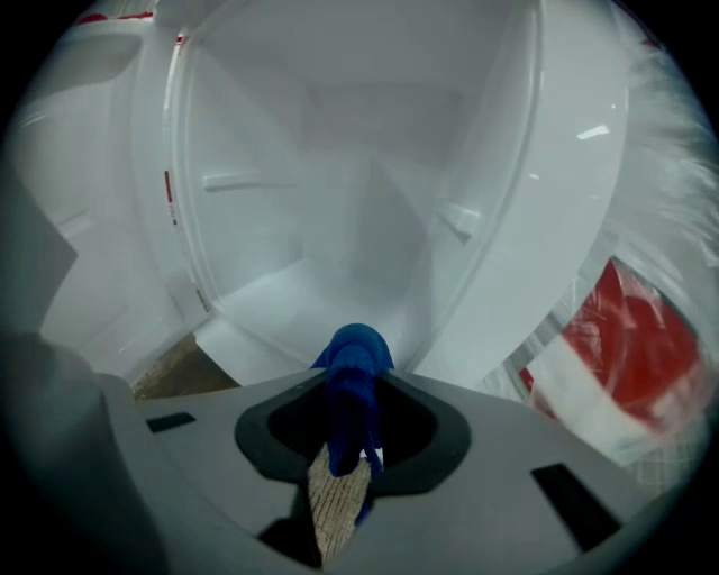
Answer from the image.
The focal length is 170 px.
<question>What's the camera's distance to the blue cloth seen at (355,382), in mm?</question>
<answer>83 mm</answer>
<question>What is the distance between the open cabinet seen at (336,190) and the blue cloth seen at (355,382), measured point to point, in mm?</question>
<answer>221 mm</answer>
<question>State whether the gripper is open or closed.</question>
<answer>Closed around something blue</answer>
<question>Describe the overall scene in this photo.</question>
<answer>A wide, round-edged view looks into an open, glossy white compartment with small ledges on its side walls. A grey gripper with black parts and something blue at its centre is in the foreground. Clear plastic wrapping and a red and white item are off to the right.</answer>
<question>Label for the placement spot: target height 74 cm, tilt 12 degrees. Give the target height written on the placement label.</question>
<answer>74 cm</answer>
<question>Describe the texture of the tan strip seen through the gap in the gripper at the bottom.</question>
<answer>Ridged, with fine lines</answer>
<question>Could you estimate how far the open cabinet seen at (336,190) is from the camera, in mm?</question>
<answer>210 mm</answer>
